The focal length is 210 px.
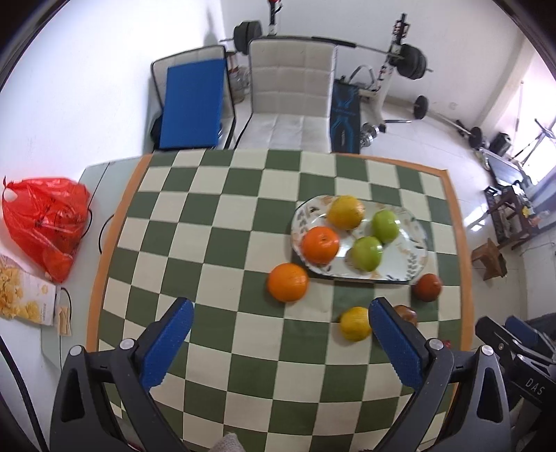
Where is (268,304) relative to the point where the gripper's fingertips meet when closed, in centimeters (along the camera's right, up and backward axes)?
(-1.9, -7.7, -21.0)

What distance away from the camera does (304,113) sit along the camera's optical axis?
0.932 meters

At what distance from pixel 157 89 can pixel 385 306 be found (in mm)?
1249

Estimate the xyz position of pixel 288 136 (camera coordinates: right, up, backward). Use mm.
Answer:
(37, 448, -887)

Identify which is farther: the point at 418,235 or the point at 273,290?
the point at 418,235

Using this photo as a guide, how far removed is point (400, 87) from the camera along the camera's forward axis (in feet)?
4.997

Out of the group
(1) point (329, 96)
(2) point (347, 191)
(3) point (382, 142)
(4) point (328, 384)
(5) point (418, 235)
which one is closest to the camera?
(4) point (328, 384)

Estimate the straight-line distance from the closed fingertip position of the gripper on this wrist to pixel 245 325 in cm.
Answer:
23.3

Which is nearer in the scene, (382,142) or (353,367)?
(353,367)

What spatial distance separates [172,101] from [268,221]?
0.819 meters

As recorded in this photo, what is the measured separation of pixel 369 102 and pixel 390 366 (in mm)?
2181

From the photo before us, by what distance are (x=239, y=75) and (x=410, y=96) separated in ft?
5.774

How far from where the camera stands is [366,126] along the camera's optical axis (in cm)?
139.4

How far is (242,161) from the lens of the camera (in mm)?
455

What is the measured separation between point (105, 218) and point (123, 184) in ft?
0.337

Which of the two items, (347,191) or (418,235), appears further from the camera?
(347,191)

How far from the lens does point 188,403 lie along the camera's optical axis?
0.266 metres

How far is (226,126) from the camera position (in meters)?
0.929

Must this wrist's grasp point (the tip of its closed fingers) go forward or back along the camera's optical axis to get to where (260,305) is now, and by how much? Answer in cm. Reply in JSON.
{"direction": "forward", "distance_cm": 20.9}

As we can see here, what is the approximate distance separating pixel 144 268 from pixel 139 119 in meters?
0.820

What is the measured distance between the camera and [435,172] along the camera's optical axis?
0.455 meters

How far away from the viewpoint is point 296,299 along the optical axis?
0.313 meters

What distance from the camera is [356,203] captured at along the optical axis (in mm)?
339

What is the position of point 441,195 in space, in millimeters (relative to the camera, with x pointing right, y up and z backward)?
(412, 103, -424)

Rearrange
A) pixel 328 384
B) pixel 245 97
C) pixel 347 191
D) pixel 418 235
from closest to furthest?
pixel 328 384
pixel 418 235
pixel 347 191
pixel 245 97

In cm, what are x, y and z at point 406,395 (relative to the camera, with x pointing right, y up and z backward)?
(23.7, -29.8, -26.1)

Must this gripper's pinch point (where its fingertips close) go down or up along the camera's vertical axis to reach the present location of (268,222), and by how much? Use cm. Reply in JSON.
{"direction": "up", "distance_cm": 6.0}
